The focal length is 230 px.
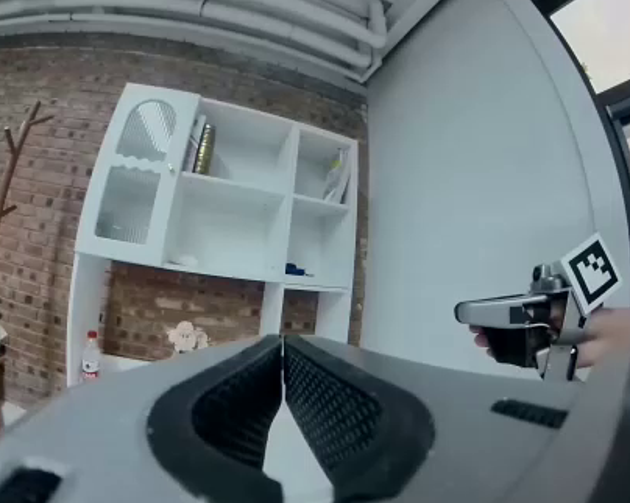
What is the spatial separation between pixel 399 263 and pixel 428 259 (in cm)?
16.5

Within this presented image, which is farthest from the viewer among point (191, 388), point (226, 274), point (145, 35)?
point (145, 35)

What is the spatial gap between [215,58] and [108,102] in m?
0.67

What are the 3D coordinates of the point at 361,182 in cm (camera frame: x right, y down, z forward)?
(29.0, -41.8, 141.6)

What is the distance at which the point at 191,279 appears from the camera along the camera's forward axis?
3.133ft

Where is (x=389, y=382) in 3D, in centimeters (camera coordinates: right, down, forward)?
(2.4, 4.2, 7.2)

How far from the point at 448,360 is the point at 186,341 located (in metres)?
1.00

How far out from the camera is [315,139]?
37.83 inches

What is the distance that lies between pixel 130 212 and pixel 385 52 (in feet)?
5.74

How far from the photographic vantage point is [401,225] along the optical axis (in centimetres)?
119.9

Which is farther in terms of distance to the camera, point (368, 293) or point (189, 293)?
point (368, 293)

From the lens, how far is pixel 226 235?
96.7 cm

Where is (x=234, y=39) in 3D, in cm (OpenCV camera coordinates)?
(-41.8, -119.6, 96.4)

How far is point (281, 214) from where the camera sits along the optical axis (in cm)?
87.1

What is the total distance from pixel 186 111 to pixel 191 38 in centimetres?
86.8

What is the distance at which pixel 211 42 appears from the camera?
101.0 cm

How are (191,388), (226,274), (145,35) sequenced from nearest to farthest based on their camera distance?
(191,388) → (226,274) → (145,35)

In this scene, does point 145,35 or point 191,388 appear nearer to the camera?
point 191,388

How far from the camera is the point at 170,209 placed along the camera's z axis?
2.137 feet

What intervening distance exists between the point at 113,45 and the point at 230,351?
1.77 metres

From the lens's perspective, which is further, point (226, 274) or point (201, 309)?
point (201, 309)

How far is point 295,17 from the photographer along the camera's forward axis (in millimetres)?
943

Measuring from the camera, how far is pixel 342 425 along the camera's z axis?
74mm
